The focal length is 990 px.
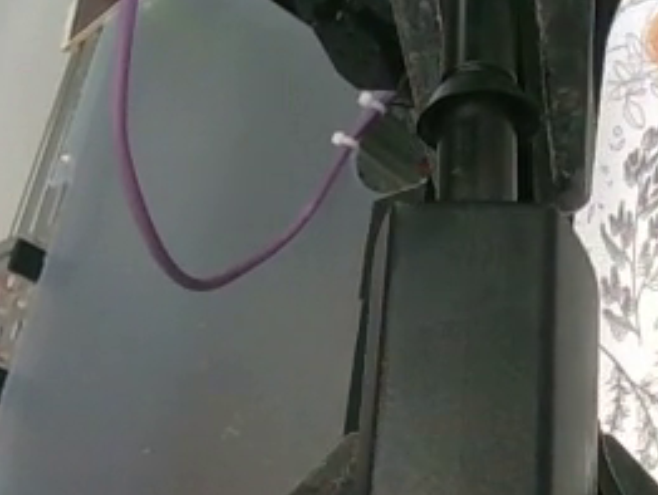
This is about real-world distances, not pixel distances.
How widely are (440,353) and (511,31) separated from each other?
4.6 centimetres

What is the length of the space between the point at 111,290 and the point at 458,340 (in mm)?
686

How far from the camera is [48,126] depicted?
3.266 feet

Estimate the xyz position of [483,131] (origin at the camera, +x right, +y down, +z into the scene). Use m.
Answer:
(0.017, -0.012, 0.107)

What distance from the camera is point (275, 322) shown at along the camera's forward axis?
23.49 inches

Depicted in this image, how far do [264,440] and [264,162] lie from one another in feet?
0.699

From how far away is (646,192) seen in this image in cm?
44.0

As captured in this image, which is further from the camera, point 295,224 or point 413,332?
point 295,224

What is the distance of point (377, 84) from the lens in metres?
0.500

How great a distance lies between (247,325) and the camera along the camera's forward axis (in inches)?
24.19

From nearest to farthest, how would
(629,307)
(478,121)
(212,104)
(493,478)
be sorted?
(493,478)
(478,121)
(629,307)
(212,104)

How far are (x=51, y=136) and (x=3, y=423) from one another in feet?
0.997

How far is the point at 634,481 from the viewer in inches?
4.45

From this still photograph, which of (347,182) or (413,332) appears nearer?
(413,332)

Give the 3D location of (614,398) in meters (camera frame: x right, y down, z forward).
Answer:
(0.120, 0.063, 0.401)

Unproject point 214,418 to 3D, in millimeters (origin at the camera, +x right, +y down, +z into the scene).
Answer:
(-66, 101, 596)

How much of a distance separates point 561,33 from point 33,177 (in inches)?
36.86

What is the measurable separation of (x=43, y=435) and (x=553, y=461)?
27.03 inches

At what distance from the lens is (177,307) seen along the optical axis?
682 millimetres

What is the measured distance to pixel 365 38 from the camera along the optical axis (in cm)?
46.1

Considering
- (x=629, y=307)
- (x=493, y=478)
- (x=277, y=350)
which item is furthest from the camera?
(x=277, y=350)

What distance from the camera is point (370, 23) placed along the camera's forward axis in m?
0.456

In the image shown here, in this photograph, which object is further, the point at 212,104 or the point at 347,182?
the point at 212,104
